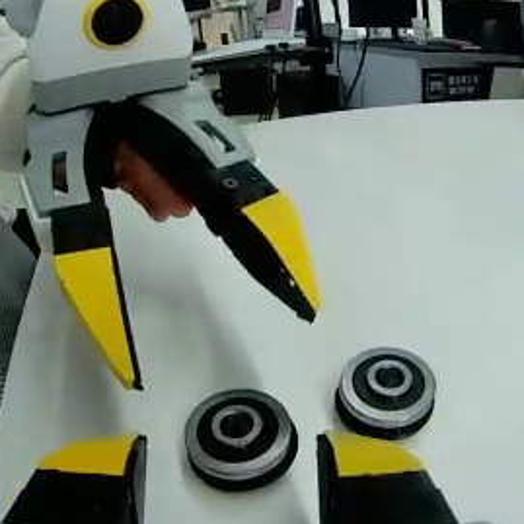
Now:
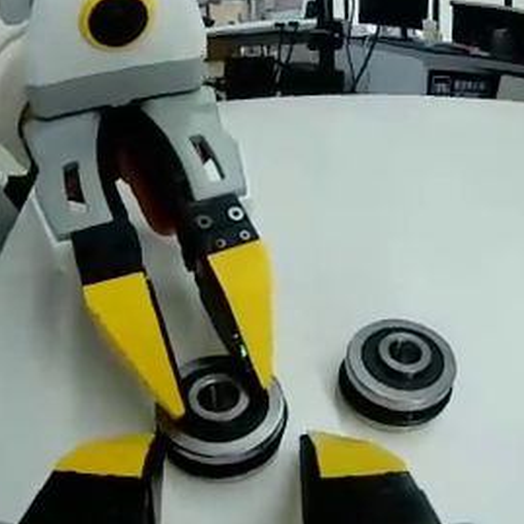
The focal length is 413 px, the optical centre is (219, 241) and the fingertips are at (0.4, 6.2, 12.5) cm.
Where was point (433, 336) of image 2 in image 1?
[415, 360]
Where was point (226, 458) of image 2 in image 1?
[244, 475]
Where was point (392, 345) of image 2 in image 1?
[378, 372]
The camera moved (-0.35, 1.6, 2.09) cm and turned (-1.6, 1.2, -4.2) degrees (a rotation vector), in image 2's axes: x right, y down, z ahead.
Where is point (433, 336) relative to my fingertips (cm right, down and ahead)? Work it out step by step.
In image 1: (415, 360)
Lens distortion: noticeable, but triangulation still works here
Corrected for the turn = (415, 360) rotated by (1.6, -1.2, 4.2) degrees = (394, 360)
Disparity in x = 394 - 433 = -39 px
Pixels from centre = 394 - 219 = 175 px
Depth = (focal length × move right - pixels from centre × move ahead) / disparity = (413 × (-0.35) - 175 × 2.09) / (-39) = (-144.55 - 365.75) / (-39) = -510.3 / (-39) = 13.1 cm
Right of the camera ≈ 7.6 cm
Down from the camera ≈ 3.4 cm
From the fingertips = (right, down, depth) - fingertips = (7.6, 3.4, 13.1) - (0.4, 6.2, 12.5) = (7.2, -2.8, 0.6) cm
Would the fingertips close on that exact spot? no
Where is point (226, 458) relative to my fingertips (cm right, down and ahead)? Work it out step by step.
In image 1: (244, 475)
Lens distortion: too large to triangulate
Estimated depth ≈ 10.8 cm
Right of the camera ≈ 0.2 cm
Down from the camera ≈ 6.3 cm
From the fingertips = (right, down, depth) - fingertips = (0.2, 6.3, 10.8) - (0.4, 6.2, 12.5) = (-0.2, 0.1, -1.7) cm
Would the fingertips close on that exact spot? yes
